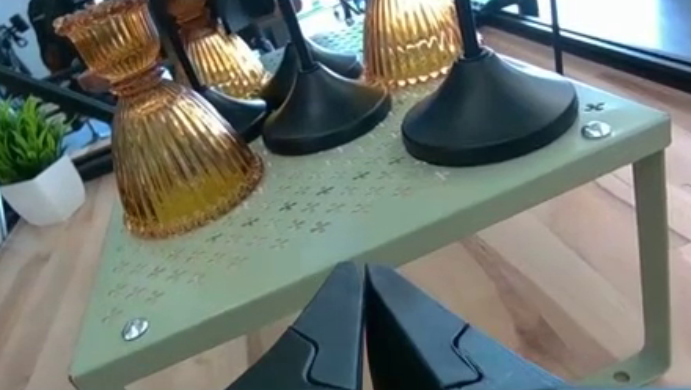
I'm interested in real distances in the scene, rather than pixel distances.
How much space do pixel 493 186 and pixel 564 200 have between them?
22.9 centimetres

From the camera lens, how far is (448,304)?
326 millimetres

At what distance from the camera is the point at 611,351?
26.5 cm

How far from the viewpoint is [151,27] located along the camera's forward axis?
20.5cm

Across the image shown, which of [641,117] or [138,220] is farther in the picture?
[138,220]

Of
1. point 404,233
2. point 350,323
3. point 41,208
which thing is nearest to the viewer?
point 350,323

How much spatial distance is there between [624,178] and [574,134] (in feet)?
0.74

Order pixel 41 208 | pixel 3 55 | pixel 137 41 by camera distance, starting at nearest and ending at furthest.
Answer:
pixel 137 41
pixel 41 208
pixel 3 55

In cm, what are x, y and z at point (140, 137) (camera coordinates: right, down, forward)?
(-8.4, -2.3, 20.6)

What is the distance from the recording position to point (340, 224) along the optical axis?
18.4 cm

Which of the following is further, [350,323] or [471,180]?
[471,180]

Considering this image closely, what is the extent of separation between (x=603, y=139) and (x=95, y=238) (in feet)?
1.78

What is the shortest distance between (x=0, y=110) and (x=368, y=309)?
0.65 m

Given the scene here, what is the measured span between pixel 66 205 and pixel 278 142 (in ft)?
1.67

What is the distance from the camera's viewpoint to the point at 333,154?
233 millimetres

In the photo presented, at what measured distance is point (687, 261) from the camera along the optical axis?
11.76 inches

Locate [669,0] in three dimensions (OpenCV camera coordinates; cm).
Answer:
(183.8, -110.1, 297.9)

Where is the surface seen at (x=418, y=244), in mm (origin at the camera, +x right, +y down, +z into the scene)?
(24, 16, 169)

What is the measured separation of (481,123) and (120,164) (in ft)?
0.48

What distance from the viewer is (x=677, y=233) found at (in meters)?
0.32

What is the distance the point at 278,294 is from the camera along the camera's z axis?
0.17m

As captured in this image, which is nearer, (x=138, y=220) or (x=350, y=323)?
(x=350, y=323)

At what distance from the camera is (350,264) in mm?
104
